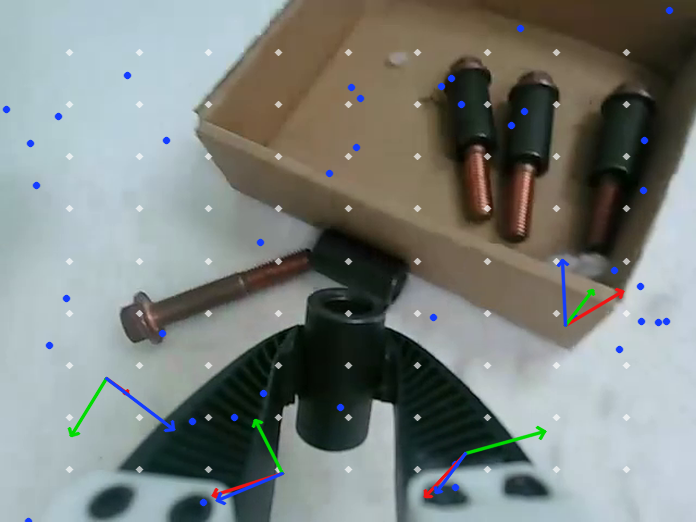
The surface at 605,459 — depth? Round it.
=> ~16 cm
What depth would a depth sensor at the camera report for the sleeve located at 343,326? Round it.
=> ~11 cm
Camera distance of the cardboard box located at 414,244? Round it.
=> ~18 cm
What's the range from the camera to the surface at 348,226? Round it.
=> ~20 cm
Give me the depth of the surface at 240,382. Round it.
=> ~10 cm
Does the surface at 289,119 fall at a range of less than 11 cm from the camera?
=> no
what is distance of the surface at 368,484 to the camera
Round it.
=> ~17 cm
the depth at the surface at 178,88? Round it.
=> ~27 cm
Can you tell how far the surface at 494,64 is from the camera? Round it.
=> ~25 cm
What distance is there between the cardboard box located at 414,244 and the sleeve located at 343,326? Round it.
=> ~7 cm
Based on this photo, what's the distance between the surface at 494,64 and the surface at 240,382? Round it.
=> ~22 cm
